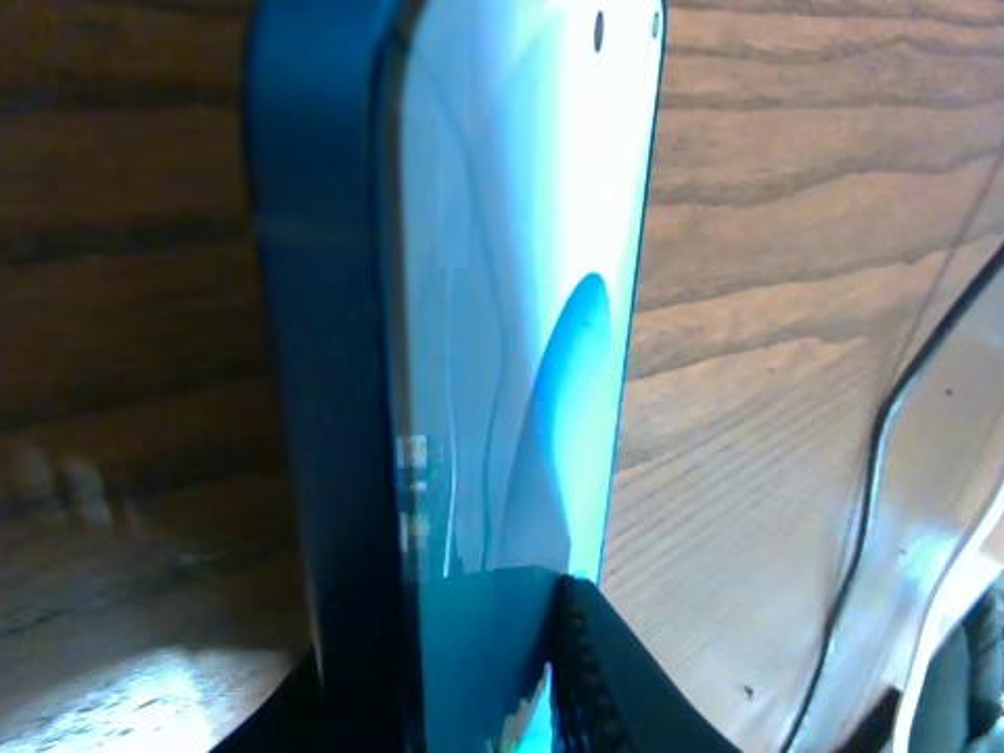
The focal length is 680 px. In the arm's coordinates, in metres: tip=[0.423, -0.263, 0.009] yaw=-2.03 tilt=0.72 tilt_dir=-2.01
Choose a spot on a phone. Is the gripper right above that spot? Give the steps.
Phone: at (450, 116)
Where the gripper would land: (474, 617)
Gap right in the image: about -0.007 m
Gap up in the image: about 0.067 m
Image right, in the arm's axes = (cos(yaw), sin(yaw)) = (cos(-2.03), sin(-2.03)) = (-0.443, -0.896)
Image up, in the arm's axes = (-sin(yaw), cos(yaw)) = (0.896, -0.443)
Move = gap right * image right + gap up * image up = -0.007 * (-0.443, -0.896) + 0.067 * (0.896, -0.443) = (0.063, -0.023) m
Goal = tip + move = (0.423, -0.263) + (0.063, -0.023) = (0.486, -0.286) m
Distance to move = sqrt(0.063^2 + (-0.023)^2) = 0.067 m
Lined up (within 0.02 m)? 0.067 >= 0.02, so no
